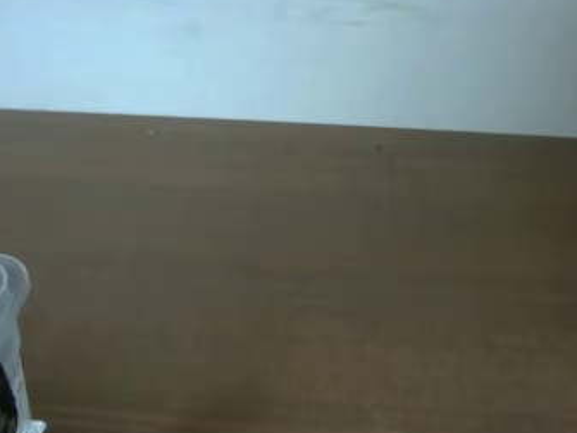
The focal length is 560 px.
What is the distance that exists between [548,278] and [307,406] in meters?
0.217

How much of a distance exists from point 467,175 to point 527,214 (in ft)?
0.259

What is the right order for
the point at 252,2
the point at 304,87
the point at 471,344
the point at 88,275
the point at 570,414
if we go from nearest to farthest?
the point at 570,414, the point at 471,344, the point at 88,275, the point at 252,2, the point at 304,87

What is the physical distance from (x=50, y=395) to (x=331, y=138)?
0.395 m

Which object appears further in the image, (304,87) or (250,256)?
(304,87)

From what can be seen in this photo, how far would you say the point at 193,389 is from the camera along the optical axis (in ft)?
1.009

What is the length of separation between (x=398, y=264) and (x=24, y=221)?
28.8 cm

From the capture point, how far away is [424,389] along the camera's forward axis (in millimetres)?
318

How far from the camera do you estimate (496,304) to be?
383mm

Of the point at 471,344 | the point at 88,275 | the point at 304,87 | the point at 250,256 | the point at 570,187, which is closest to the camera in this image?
the point at 471,344

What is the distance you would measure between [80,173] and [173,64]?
174 millimetres

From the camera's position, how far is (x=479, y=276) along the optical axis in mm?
408

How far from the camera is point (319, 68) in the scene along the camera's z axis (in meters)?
0.613

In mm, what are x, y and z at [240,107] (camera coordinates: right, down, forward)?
(-55, -124, 634)

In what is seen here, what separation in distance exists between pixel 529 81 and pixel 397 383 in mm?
442

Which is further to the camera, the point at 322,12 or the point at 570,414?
the point at 322,12

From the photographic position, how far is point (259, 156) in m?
0.556

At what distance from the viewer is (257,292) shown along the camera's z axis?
0.378 meters

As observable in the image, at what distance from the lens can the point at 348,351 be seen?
0.338 metres

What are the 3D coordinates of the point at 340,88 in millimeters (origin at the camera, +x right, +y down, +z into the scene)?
(58, -144, 625)

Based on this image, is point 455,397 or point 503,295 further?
point 503,295

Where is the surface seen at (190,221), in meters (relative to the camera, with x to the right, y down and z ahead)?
(-0.079, 0.004, 0.449)

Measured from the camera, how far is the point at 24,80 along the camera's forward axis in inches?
24.00
